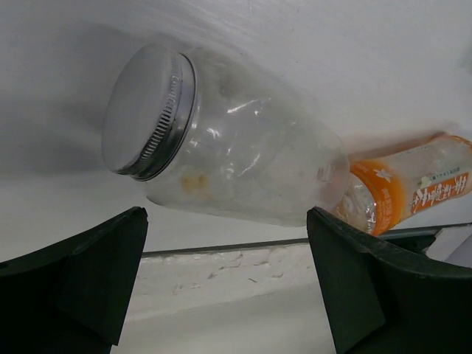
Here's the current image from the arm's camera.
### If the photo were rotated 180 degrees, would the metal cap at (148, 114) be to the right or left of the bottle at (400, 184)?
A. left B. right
B.

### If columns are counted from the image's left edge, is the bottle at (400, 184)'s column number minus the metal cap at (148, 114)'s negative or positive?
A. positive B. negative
A.

